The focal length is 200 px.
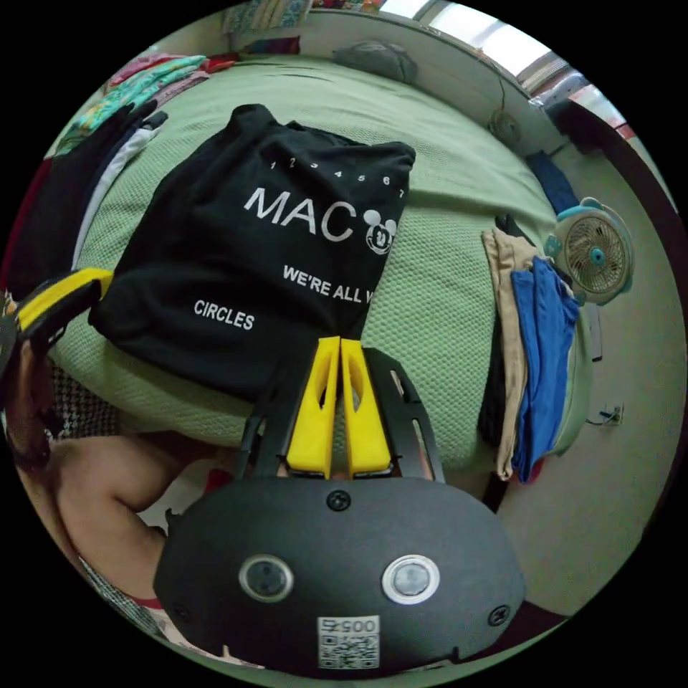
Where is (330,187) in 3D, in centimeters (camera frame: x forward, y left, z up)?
(16.1, 1.5, 16.0)

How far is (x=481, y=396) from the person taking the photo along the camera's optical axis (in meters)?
0.22

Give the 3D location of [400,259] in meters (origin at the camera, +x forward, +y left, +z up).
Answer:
(0.207, -0.062, 0.101)

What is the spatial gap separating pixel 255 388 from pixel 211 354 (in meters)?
0.05

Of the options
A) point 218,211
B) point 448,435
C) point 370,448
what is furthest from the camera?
point 448,435

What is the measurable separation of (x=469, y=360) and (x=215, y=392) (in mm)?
276

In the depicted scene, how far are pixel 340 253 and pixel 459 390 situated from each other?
0.20m

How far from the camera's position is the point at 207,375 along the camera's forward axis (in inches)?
5.96

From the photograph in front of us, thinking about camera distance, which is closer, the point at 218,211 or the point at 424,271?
the point at 218,211

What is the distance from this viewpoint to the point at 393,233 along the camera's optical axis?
18.9 centimetres

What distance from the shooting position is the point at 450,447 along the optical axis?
21.1 cm

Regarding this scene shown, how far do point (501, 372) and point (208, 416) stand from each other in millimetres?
335

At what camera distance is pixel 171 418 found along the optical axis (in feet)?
0.49

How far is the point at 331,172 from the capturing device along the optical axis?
16.2 cm

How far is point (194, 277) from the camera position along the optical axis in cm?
14.2

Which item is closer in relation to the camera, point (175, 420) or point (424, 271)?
point (175, 420)

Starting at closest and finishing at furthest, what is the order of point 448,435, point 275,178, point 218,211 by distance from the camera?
point 218,211 → point 275,178 → point 448,435

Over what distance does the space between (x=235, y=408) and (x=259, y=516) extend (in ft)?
0.47

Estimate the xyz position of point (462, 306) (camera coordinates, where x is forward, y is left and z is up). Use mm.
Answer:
(222, -147, 54)

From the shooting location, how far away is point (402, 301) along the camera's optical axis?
20.4 centimetres

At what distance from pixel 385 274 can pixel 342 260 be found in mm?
50

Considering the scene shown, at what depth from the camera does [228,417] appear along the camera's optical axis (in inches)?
6.27

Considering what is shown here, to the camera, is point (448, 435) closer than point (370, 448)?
No
